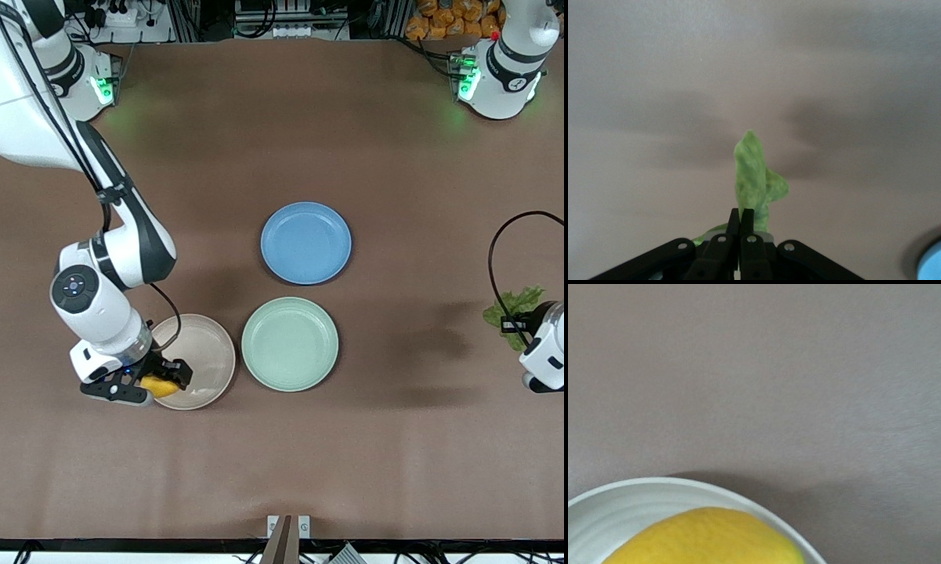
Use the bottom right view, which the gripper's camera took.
Measure the straight-line distance from the spot at (780, 444) to the spot at (778, 308). (in cm) Just the number.
7.3
Depth estimate for the spot at (606, 487), please. (in cm) Just the number.
19.0
I'm wondering how far the spot at (595, 377) is from the spot at (882, 563). (in cm) Just the number.
18.1
